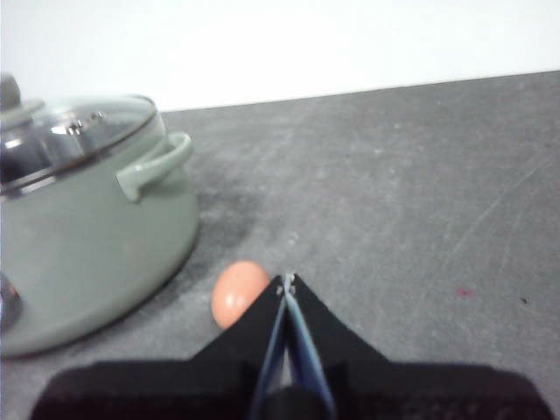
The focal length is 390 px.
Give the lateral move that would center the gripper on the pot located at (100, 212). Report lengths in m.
About 0.130 meters left.
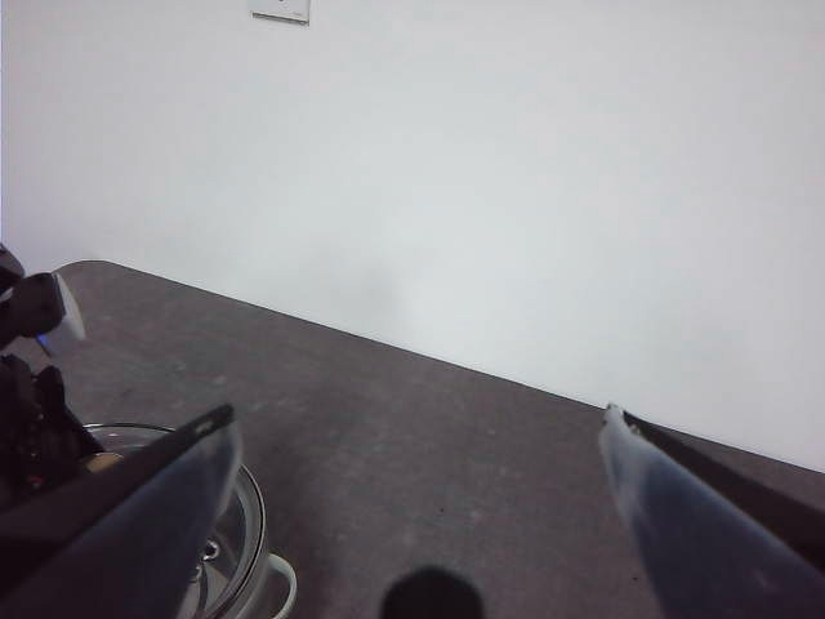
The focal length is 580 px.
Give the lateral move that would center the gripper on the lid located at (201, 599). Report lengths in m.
About 0.181 meters left.
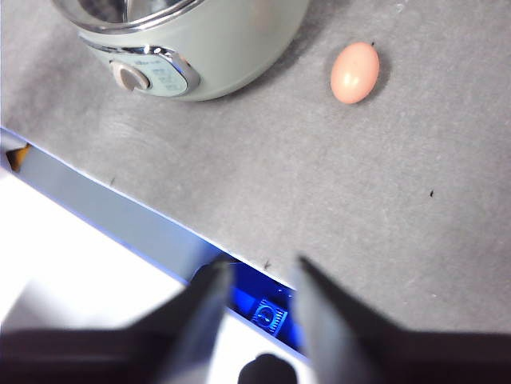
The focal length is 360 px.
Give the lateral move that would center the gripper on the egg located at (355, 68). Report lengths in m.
About 0.087 meters right.
